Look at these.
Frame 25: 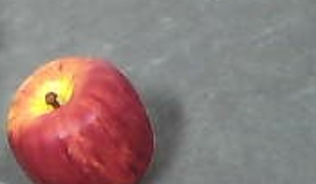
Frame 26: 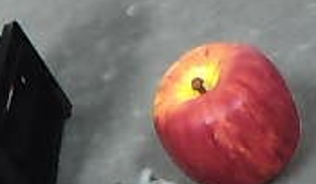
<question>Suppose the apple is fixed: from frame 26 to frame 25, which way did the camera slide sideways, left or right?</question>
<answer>Right</answer>
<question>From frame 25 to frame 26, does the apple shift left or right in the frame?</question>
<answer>Right</answer>
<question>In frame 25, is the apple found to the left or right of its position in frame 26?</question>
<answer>Left</answer>
